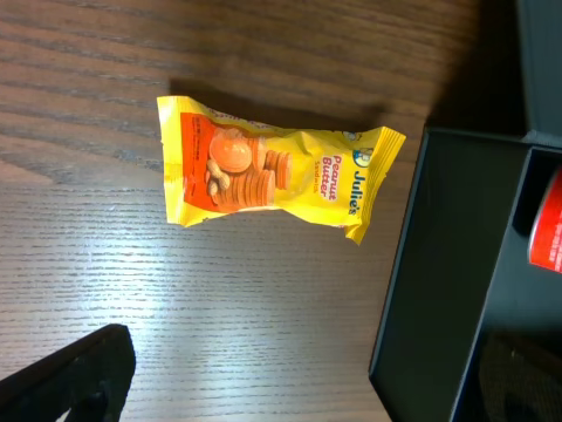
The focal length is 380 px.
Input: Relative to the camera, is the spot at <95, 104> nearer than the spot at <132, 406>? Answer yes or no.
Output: Yes
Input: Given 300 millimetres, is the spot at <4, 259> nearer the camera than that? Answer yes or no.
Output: Yes
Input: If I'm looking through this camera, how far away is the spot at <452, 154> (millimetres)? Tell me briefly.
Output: Maybe 204 millimetres.
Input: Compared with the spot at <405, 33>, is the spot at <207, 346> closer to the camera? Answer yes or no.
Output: No
